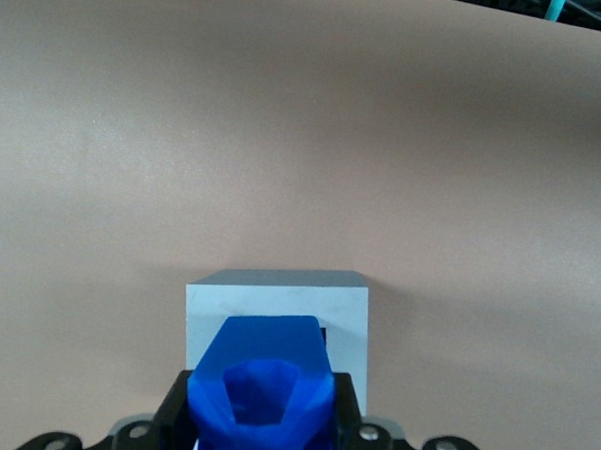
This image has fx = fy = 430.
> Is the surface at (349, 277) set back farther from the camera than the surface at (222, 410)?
yes
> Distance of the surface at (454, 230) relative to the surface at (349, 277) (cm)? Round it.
Roughly 8 cm in a straight line.
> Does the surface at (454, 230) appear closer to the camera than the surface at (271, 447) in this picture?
no
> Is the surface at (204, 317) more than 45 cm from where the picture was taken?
no
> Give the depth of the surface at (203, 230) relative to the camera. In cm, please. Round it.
Somewhere near 29 cm.
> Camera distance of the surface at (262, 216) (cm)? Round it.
Depth: 29 cm.
